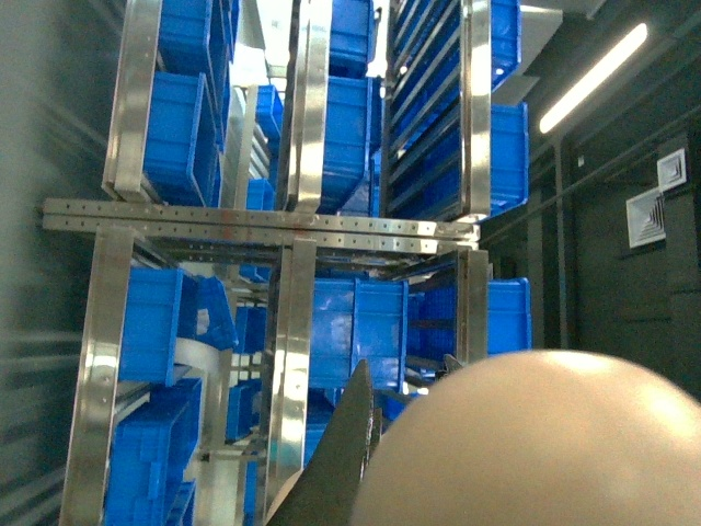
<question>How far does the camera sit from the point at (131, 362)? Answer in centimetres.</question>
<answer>129 centimetres</answer>
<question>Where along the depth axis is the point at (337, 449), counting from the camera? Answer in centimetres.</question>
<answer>7 centimetres</answer>
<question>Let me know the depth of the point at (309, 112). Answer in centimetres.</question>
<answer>144 centimetres</answer>
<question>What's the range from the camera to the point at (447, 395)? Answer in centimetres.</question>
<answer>7 centimetres</answer>
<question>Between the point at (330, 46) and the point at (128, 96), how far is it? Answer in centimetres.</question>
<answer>68 centimetres</answer>
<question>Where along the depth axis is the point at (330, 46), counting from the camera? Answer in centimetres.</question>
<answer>151 centimetres</answer>
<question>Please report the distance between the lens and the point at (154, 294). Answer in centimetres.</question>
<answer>134 centimetres</answer>
